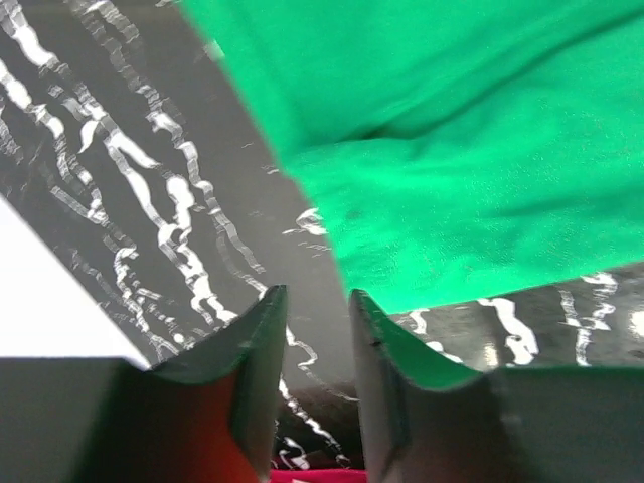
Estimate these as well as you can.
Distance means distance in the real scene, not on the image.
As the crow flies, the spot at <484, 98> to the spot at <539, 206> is 5.9 centimeters.
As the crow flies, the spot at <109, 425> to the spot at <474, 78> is 18.0 centimeters.
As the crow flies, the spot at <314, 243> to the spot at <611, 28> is 16.4 centimeters.
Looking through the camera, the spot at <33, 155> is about 25.2 centimeters away.
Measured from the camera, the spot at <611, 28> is 14.8 centimeters away.
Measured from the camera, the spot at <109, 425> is 3.2 centimeters away.
